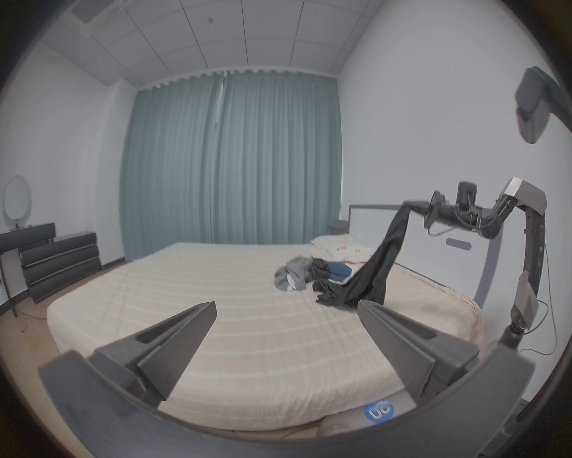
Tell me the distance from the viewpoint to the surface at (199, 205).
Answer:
1.803 m, roughly.
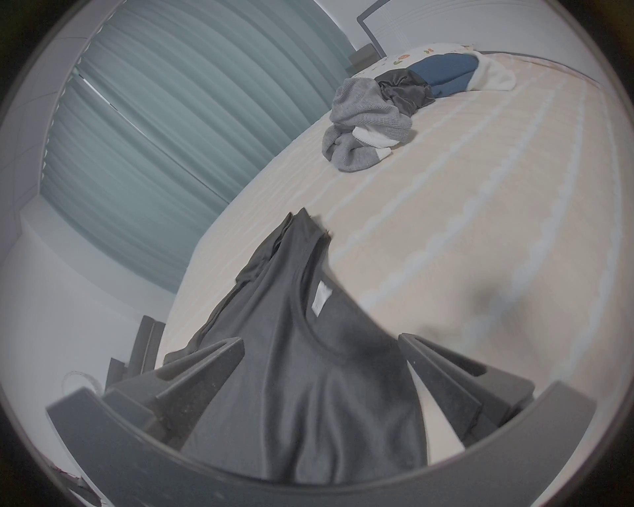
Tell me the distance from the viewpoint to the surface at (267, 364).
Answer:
0.163 m, roughly.
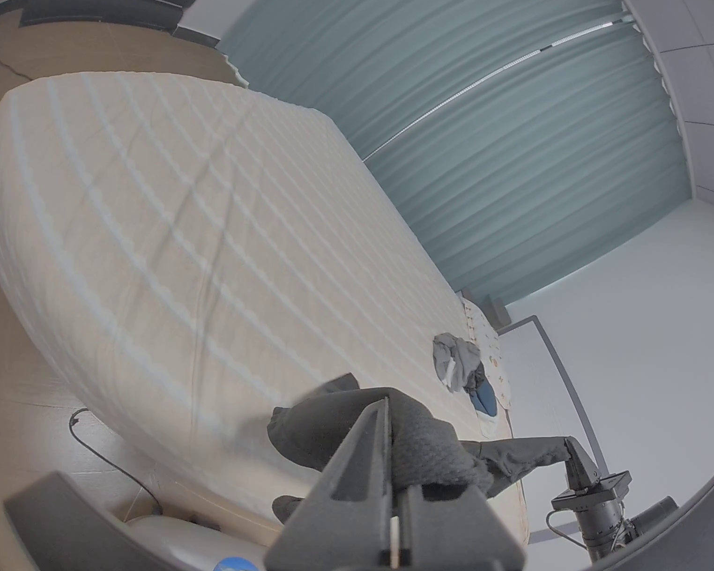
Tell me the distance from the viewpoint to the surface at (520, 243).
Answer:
1.613 m, roughly.
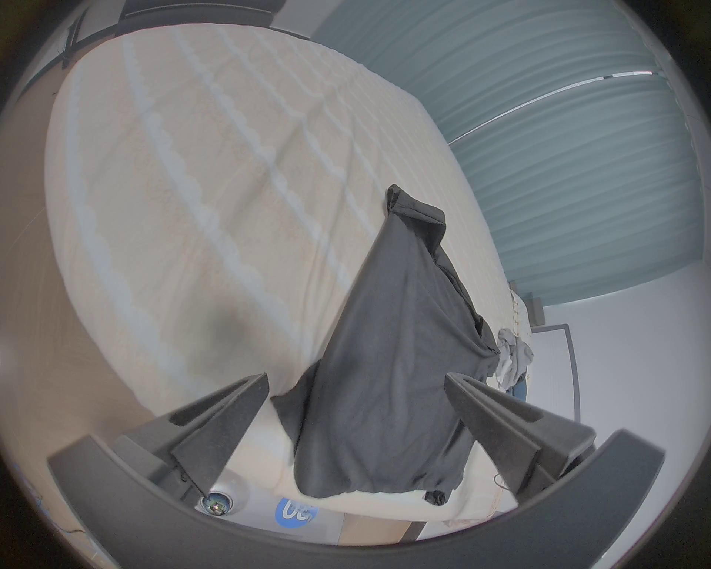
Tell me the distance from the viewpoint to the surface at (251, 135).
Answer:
0.139 m, roughly.
